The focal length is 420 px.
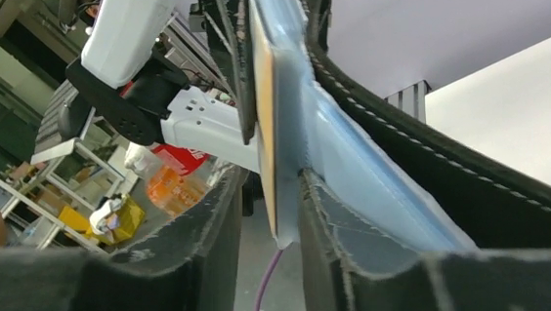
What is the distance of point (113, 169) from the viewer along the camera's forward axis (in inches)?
179.33

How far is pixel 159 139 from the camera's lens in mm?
485

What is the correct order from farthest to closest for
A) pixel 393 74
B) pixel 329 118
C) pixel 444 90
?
pixel 393 74, pixel 444 90, pixel 329 118

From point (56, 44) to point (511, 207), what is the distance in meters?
5.361

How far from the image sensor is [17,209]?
3.420 m

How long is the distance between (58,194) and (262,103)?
15.170 feet

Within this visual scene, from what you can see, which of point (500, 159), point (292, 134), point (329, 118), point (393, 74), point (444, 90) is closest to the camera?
point (329, 118)

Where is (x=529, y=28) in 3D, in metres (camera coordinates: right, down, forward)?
(0.380, -0.190, 0.616)

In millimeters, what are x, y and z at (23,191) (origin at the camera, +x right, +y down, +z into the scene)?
(-2451, 349, 4109)

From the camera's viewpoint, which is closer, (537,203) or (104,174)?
(537,203)

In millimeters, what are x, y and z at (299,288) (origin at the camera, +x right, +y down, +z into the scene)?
(33, 182, 595)

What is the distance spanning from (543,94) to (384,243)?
546 millimetres

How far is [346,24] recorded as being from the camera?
0.689 meters

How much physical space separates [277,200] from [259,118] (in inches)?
1.34

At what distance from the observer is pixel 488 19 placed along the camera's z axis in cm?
62.3

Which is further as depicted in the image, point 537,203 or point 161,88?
point 161,88

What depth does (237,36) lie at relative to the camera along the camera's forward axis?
6.68 inches

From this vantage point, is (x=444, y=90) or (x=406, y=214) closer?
(x=406, y=214)

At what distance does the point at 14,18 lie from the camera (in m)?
4.363

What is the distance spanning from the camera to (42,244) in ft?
10.903

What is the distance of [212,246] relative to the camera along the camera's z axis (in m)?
0.093

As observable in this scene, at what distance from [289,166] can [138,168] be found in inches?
29.25
